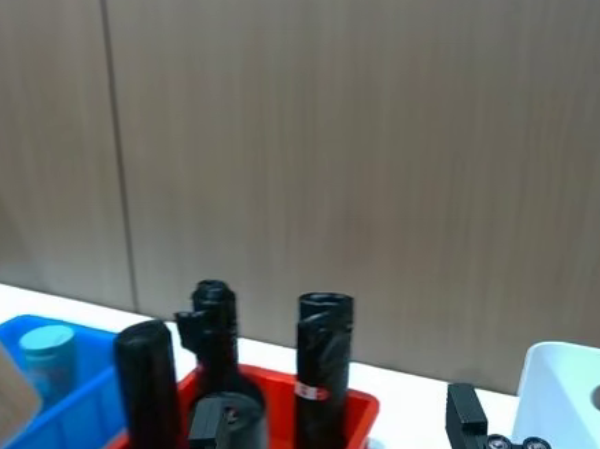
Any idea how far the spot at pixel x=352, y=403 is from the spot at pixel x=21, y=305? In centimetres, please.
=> 56.0
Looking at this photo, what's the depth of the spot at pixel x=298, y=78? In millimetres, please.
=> 583
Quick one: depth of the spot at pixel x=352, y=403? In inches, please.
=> 18.3
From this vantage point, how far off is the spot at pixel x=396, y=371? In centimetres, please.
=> 63.4
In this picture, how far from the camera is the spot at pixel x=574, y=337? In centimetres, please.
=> 54.0
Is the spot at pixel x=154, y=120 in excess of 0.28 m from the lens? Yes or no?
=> Yes.
